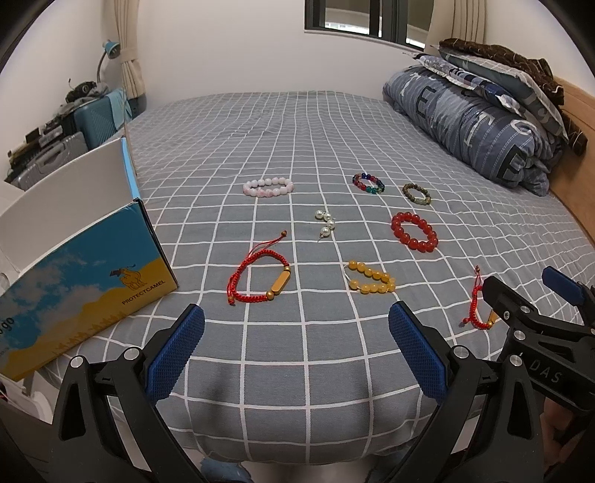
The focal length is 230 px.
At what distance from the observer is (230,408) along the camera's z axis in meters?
0.135

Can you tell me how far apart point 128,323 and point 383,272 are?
0.924 feet

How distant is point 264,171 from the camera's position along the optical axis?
0.420 metres

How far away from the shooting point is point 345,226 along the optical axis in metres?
0.296

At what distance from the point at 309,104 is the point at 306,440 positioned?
3.703 feet

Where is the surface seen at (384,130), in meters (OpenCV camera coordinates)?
(0.343, -0.438, 0.759)

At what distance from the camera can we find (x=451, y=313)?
0.193m

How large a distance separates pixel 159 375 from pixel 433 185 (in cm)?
51.8

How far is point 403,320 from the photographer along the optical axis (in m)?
0.092

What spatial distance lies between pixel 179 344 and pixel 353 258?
21.1 cm

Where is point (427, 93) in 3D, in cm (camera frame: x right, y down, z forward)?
(54.1, -61.8, 66.9)

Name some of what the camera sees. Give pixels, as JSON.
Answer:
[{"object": "glossy red bead bracelet", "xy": [414, 232]}, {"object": "pale pink bead bracelet", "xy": [268, 186]}, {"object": "multicoloured bead bracelet", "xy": [367, 182]}, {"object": "olive-brown bead bracelet", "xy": [417, 194]}]

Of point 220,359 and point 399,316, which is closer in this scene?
point 399,316

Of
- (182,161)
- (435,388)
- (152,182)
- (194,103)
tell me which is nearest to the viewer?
(435,388)

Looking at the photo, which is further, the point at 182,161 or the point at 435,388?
the point at 182,161

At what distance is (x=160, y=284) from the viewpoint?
0.658ft

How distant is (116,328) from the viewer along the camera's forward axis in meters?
0.170

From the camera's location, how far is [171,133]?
70.5 centimetres
